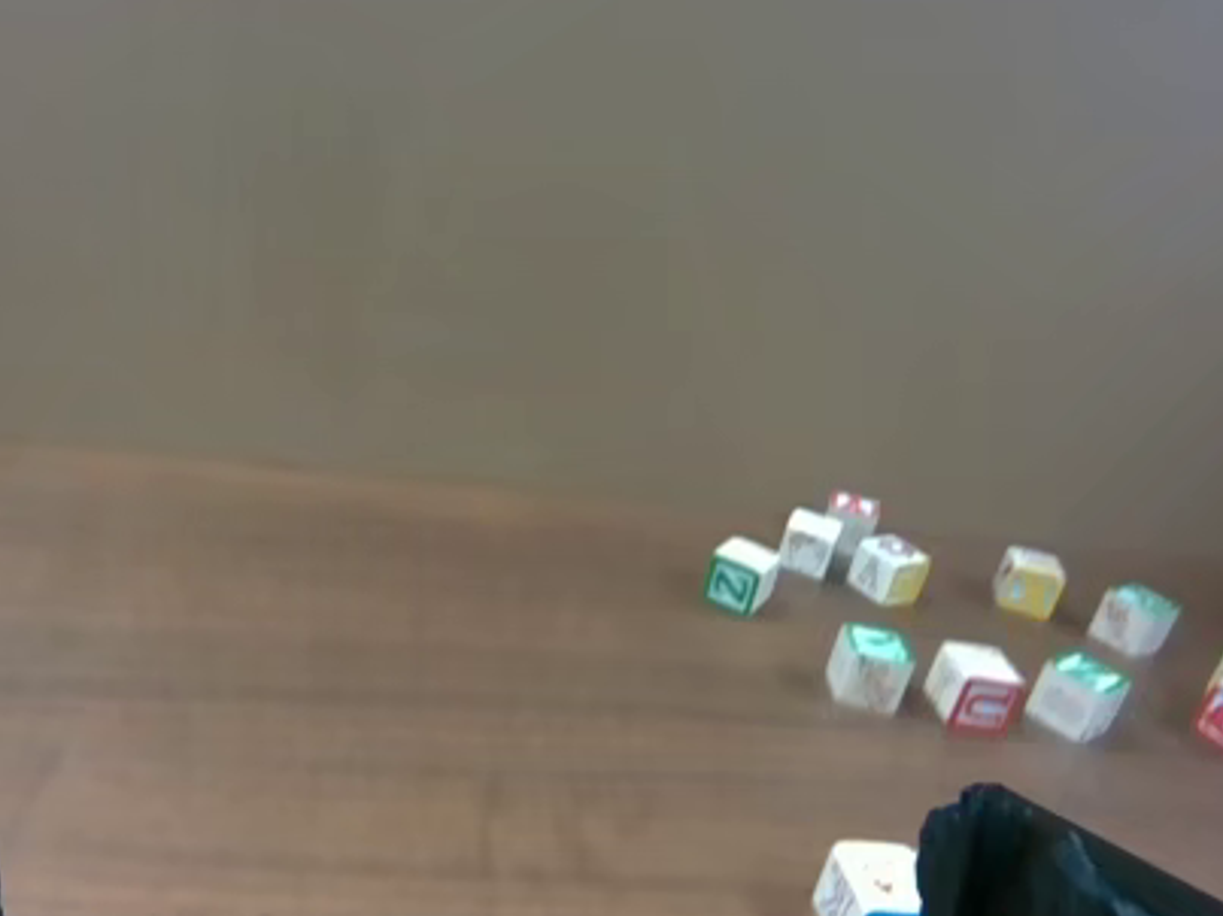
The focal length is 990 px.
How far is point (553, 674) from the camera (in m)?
0.464
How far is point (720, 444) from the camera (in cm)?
65.0
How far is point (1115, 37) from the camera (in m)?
0.560
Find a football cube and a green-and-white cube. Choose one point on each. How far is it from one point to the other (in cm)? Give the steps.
Football cube: pixel (860, 899), depth ≈ 32.6 cm
Green-and-white cube: pixel (1075, 699), depth ≈ 47.8 cm
Offset across the image ≈ 16.8 cm
Depth offset = 47.8 - 32.6 = 15.2 cm
Total distance = √(offset across the image² + depth offset²) = √(16.8² + 15.2²) = 22.7 cm
